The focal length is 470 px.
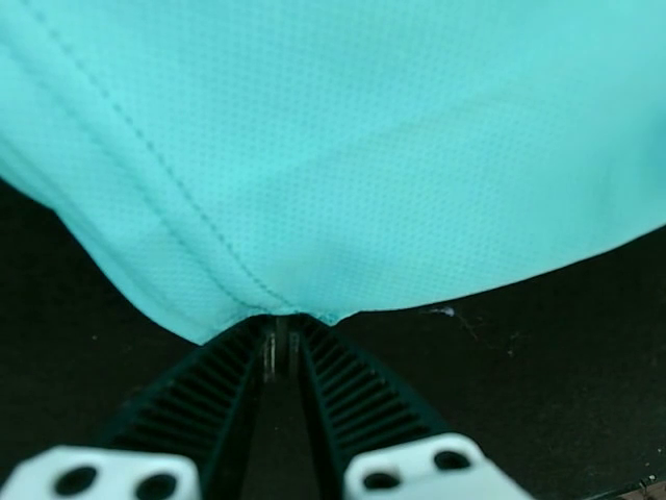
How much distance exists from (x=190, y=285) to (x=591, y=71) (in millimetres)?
108

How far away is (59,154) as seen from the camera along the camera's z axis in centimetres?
9.8

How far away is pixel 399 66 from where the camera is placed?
0.335 ft

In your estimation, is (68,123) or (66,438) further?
(66,438)

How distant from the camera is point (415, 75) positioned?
4.06 inches

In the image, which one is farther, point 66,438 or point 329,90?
point 66,438

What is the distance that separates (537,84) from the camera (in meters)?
0.108

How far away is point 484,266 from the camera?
125 mm

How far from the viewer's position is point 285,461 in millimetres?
171

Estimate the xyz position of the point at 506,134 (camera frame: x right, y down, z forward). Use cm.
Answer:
(4.1, -2.6, 11.2)

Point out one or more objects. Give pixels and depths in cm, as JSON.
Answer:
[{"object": "teal shirt", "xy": [343, 156], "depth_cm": 10.8}]

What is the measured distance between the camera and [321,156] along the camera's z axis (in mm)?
107

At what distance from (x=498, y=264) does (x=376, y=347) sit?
0.174ft

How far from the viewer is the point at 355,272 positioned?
0.402 ft

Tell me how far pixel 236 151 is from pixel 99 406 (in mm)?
98

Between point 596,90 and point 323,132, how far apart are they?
6.5 cm

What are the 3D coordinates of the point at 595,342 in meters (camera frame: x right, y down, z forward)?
(0.088, 0.033, 0.158)

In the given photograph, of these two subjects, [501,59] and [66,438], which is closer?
[501,59]
